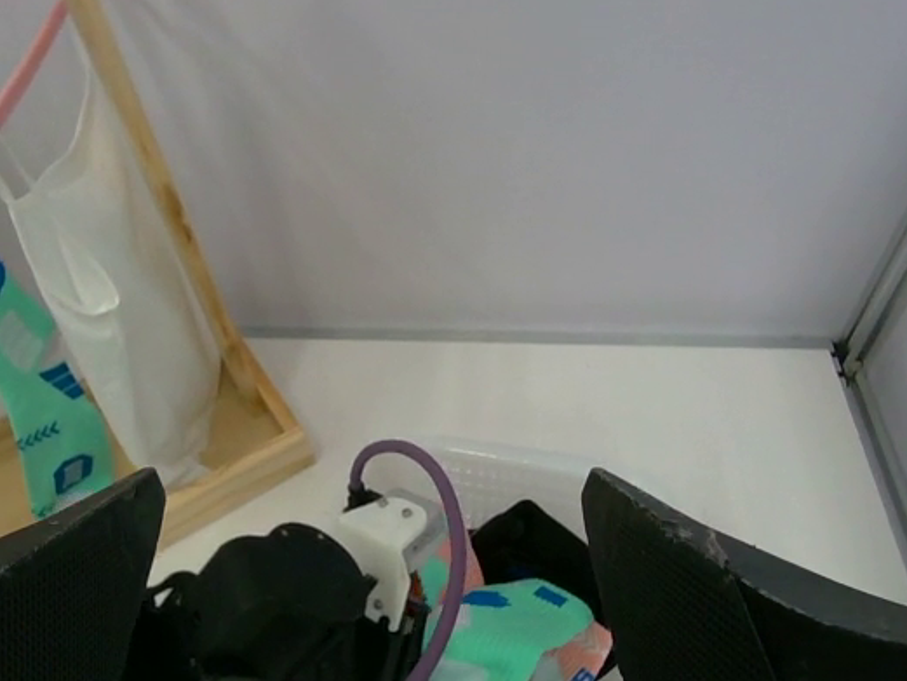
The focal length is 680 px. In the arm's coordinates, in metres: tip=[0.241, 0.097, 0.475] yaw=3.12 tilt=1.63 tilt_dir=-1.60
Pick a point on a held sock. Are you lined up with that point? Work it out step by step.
Held sock: pixel (500, 659)
Going straight down, the gripper lands: below the image
Offset right in the image ≈ 0.038 m
Offset up in the image ≈ 0.085 m
Image right, in the arm's axes = (cos(yaw), sin(yaw)) = (cos(3.12), sin(3.12)) = (-1.000, 0.022)
Image up, in the arm's axes = (-sin(yaw), cos(yaw)) = (-0.022, -1.000)
Move = offset right * image right + offset up * image up = 0.038 * (-1.000, 0.022) + 0.085 * (-0.022, -1.000) = (-0.040, -0.084) m
Target = tip + move = (0.241, 0.097) + (-0.040, -0.084) = (0.201, 0.013) m
Length of the move = sqrt((-0.040)^2 + (-0.084)^2) = 0.093 m
Lined up (within 0.02 m)? 0.093 >= 0.02, so no
